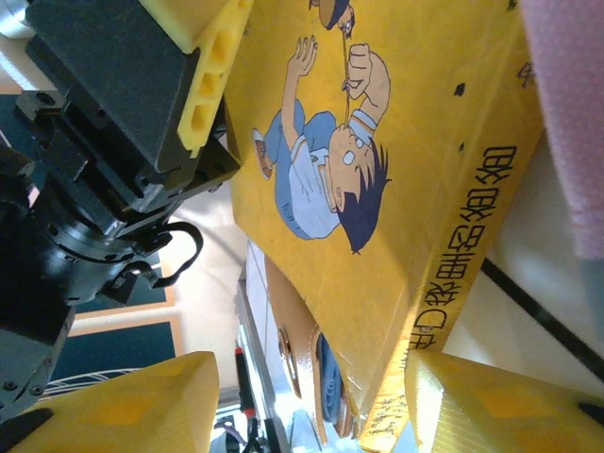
What distance separates the point at [135, 380] from the camera?
0.074 m
At what distance from the camera does the point at [547, 384] appear?
0.069 m
Need to know how much deeper the point at [88, 290] is than the point at [110, 418].
0.134 m
In terms of depth, which comes first from the camera: the point at [472, 394] or the point at [82, 127]?
The point at [472, 394]
